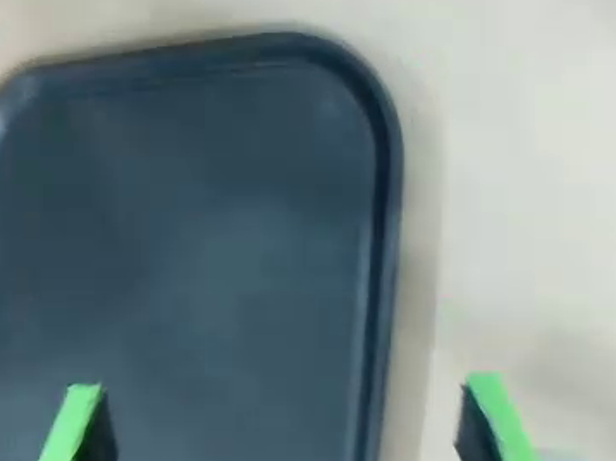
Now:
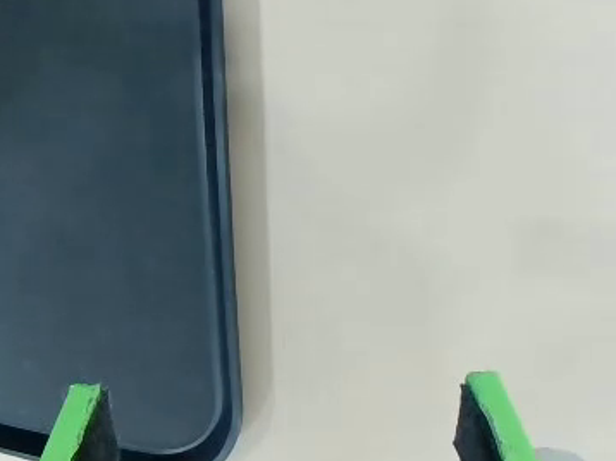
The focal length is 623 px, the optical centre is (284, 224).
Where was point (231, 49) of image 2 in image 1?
[399, 332]
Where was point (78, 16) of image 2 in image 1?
[231, 261]
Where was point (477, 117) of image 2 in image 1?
out of view
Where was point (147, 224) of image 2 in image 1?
out of view
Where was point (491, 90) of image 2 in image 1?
out of view
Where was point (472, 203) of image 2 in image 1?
out of view
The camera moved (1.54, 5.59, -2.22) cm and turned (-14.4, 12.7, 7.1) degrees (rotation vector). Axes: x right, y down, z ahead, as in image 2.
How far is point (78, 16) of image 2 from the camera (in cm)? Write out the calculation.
Same point in image 1: (231, 261)
Lens distortion: too large to triangulate
Estimated depth ≈ 27.7 cm
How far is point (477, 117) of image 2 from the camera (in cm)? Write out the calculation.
Same point in image 1: out of view, so can't triangulate
Estimated depth ≈ 24.9 cm
